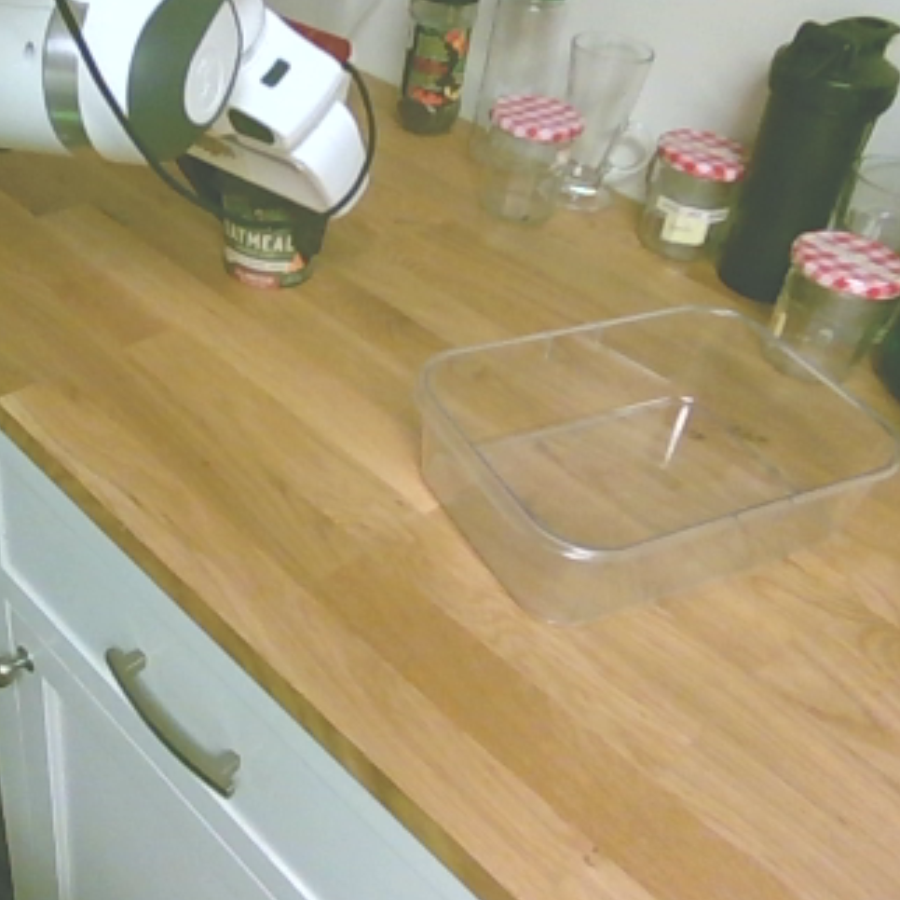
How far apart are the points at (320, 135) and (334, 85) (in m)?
0.031
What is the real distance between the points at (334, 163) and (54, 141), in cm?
18.7
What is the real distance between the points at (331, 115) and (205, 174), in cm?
16.7
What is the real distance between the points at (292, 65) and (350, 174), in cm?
8.1
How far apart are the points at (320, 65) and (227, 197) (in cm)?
21.2
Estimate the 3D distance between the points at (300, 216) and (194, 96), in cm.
21.7
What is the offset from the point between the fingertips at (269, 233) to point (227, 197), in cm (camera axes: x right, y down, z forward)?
-3.3, -2.9, 0.2
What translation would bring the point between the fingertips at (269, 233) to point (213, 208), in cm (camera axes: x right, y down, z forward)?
-4.3, -1.9, -0.5
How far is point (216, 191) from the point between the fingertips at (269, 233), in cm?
5.2
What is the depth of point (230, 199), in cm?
86.5
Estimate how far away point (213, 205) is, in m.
0.849
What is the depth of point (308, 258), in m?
0.825
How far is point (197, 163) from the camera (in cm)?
80.4
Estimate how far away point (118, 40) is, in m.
0.535
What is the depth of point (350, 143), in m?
0.694
